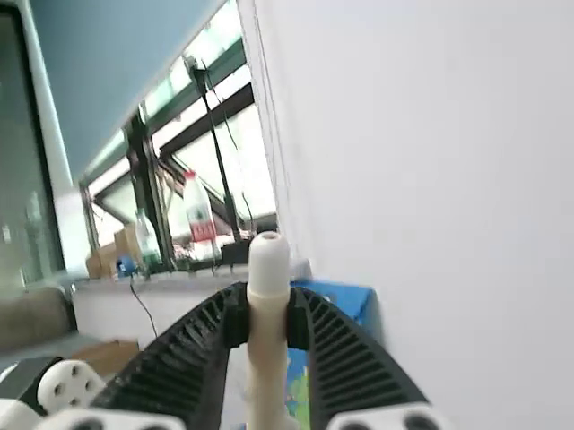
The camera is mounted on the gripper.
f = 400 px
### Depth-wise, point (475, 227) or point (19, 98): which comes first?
Point (475, 227) sits closer.

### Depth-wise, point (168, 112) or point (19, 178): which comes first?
Point (168, 112) sits closer.

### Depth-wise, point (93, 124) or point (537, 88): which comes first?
Point (537, 88) sits closer.

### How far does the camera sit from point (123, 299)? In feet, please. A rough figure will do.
It's about 5 ft away.

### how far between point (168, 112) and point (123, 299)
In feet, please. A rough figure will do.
It's about 2 ft.

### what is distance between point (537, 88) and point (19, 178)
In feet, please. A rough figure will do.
Straight line: 8 ft.

